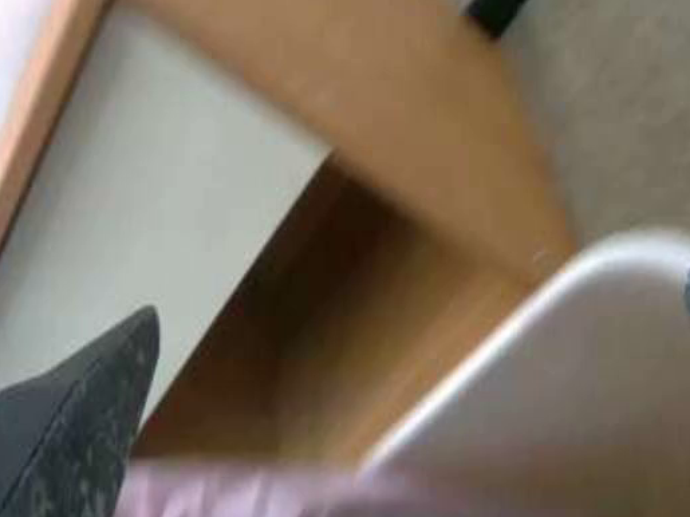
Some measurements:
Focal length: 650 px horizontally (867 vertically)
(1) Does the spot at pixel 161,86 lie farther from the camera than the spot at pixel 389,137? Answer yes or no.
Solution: no
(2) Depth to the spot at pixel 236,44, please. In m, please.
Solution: approximately 0.391 m
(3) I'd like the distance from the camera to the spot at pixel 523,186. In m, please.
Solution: approximately 0.592 m
